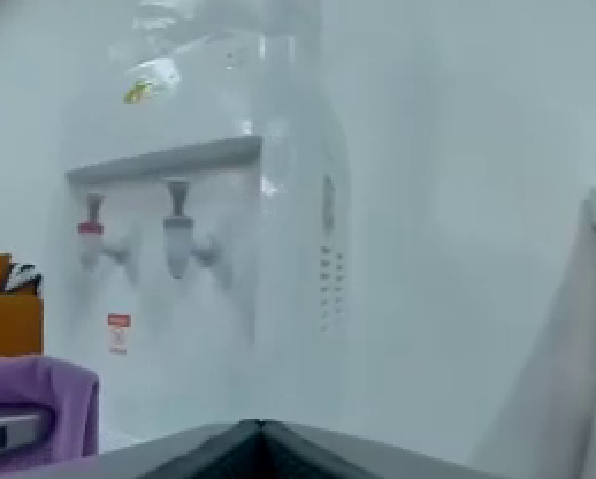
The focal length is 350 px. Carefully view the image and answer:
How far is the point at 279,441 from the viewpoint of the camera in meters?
0.093

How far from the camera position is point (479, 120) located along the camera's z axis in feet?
2.310

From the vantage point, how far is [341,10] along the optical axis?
82.7 cm

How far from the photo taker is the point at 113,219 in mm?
346

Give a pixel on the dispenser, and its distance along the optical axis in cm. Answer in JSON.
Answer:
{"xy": [228, 189], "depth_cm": 30.5}

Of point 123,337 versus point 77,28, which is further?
point 77,28

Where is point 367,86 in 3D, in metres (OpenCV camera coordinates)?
(0.167, -0.363, 0.783)

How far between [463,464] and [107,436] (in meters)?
0.695

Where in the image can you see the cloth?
(72, 406)

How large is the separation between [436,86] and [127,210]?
71.4 centimetres

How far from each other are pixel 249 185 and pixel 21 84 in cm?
171.5

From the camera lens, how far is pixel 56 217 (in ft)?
1.115

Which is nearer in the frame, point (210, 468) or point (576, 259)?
point (210, 468)

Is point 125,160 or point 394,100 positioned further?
point 394,100

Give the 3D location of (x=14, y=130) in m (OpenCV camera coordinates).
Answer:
(-1.244, -0.500, 1.214)

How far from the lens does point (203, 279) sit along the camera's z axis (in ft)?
1.000

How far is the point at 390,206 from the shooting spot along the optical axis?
73.5 centimetres

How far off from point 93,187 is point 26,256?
1.083 m

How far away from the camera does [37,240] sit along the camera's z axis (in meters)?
1.070
